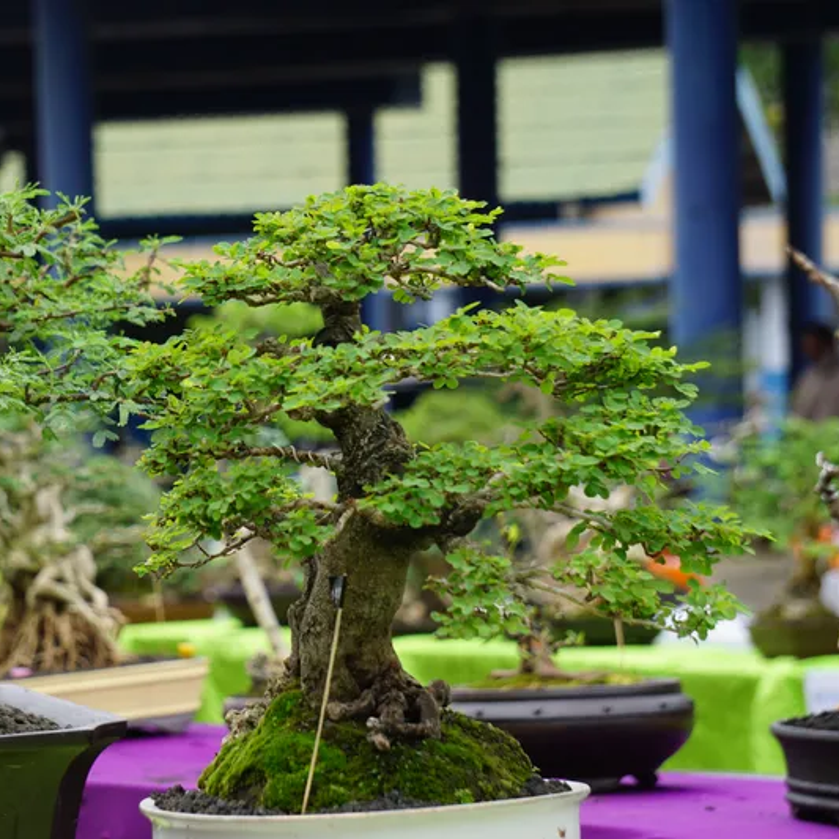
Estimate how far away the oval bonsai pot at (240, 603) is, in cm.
659.8
